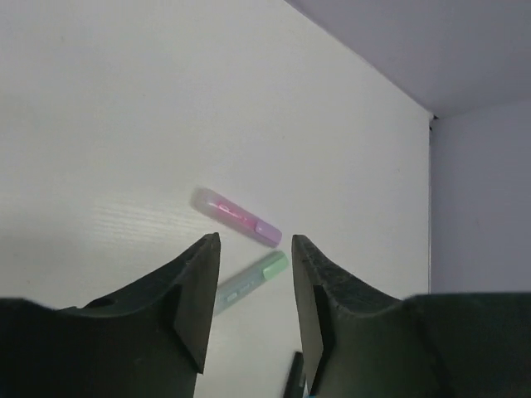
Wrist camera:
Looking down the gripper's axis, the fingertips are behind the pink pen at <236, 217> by 0.129 m.
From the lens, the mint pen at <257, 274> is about 0.367 m away.
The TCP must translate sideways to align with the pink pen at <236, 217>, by 0.027 m to the left.
